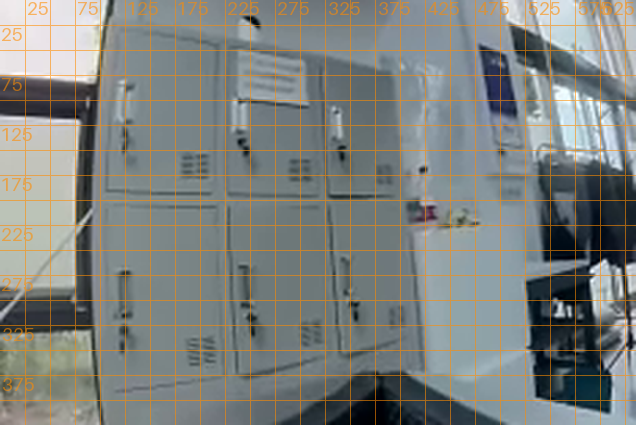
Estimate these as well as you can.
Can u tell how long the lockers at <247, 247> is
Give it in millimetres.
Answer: 448 millimeters.
